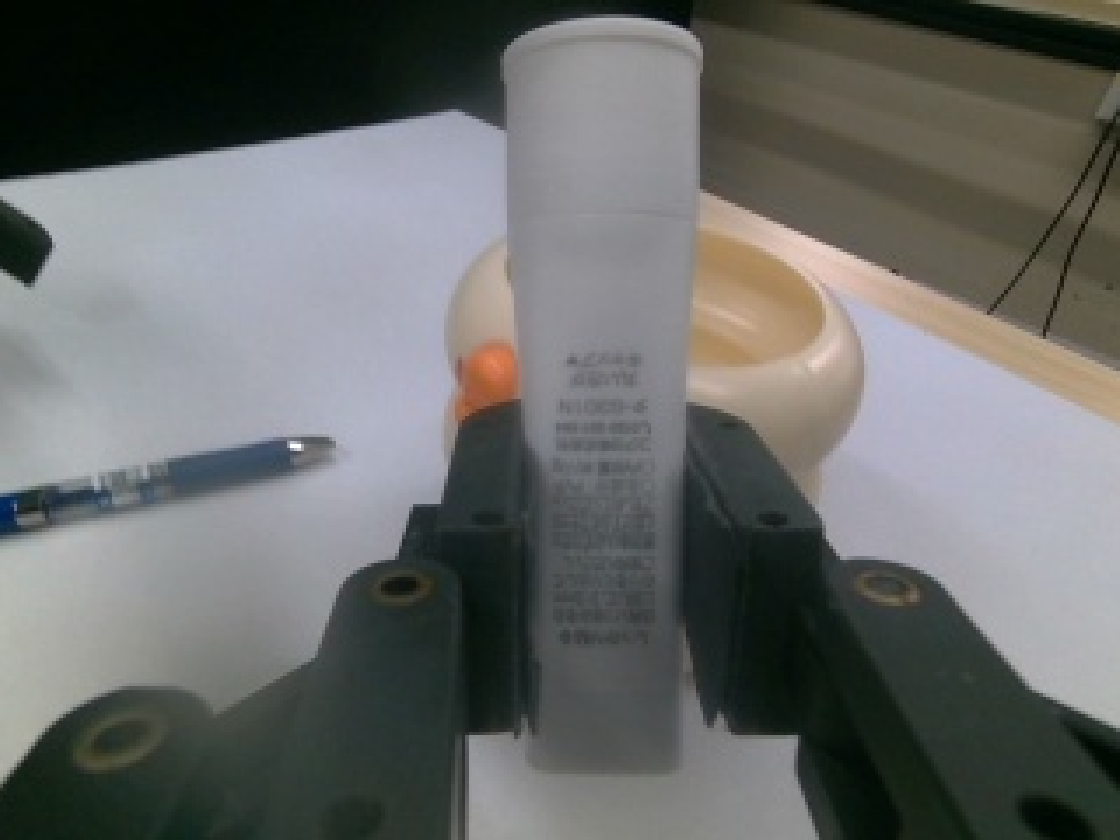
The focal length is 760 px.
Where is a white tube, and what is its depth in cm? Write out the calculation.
Location: (600, 71)
Edges: (523, 395), (684, 395)
Size in the image = 684 - 523 = 161 px
Physical size ≈ 1.9 cm
Distance = focal length * physical size / size in the image = 760 * 1.9 / 161 = 9.0 cm
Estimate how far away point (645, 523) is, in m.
0.090
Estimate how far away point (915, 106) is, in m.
1.339
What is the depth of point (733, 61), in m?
1.540
